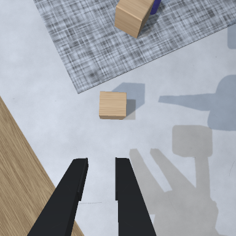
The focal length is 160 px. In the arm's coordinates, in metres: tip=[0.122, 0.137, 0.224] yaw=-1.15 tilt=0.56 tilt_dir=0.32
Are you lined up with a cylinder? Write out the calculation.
Cylinder: at (155, 7)
Spot straight below the gripper: (104, 147)
Gap right in the picture ≈ 0.079 m
Gap up in the picture ≈ 0.216 m
Picture right, in the arm's axes = (cos(yaw), sin(yaw)) = (cos(-1.15), sin(-1.15)) = (0.408, -0.913)
Picture up, in the arm's axes = (-sin(yaw), cos(yaw)) = (0.913, 0.408)
Move = gap right × picture right + gap up × picture up = 0.079 × (0.408, -0.913) + 0.216 × (0.913, 0.408) = (0.229, 0.016) m
Target = tip + move = (0.122, 0.137) + (0.229, 0.016) = (0.351, 0.153) m
Length of the move = √(0.229² + 0.016²) = 0.230 m
Lined up (within 0.02 m)? 0.230 ≥ 0.02, so no
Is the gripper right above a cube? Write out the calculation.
Cube: at (132, 15)
Spot straight below the gripper: (104, 147)
Gap right in the picture ≈ 0.038 m
Gap up in the picture ≈ 0.179 m
Picture right, in the arm's axes = (cos(yaw), sin(yaw)) = (cos(-1.15), sin(-1.15)) = (0.408, -0.913)
Picture up, in the arm's axes = (-sin(yaw), cos(yaw)) = (0.913, 0.408)
Move = gap right × picture right + gap up × picture up = 0.038 × (0.408, -0.913) + 0.179 × (0.913, 0.408) = (0.179, 0.038) m
Target = tip + move = (0.122, 0.137) + (0.179, 0.038) = (0.301, 0.175) m
Length of the move = √(0.179² + 0.038²) = 0.183 m
Lined up (within 0.02 m)? 0.183 ≥ 0.02, so no
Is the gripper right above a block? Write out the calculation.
Block: at (112, 105)
Spot straight below the gripper: (104, 147)
Gap right in the picture ≈ 0.011 m
Gap up in the picture ≈ 0.054 m
Picture right, in the arm's axes = (cos(yaw), sin(yaw)) = (cos(-1.15), sin(-1.15)) = (0.408, -0.913)
Picture up, in the arm's axes = (-sin(yaw), cos(yaw)) = (0.913, 0.408)
Move = gap right × picture right + gap up × picture up = 0.011 × (0.408, -0.913) + 0.054 × (0.913, 0.408) = (0.054, 0.012) m
Target = tip + move = (0.122, 0.137) + (0.054, 0.012) = (0.176, 0.149) m
Length of the move = √(0.054² + 0.012²) = 0.055 m
Lined up (within 0.02 m)? 0.055 ≥ 0.02, so no
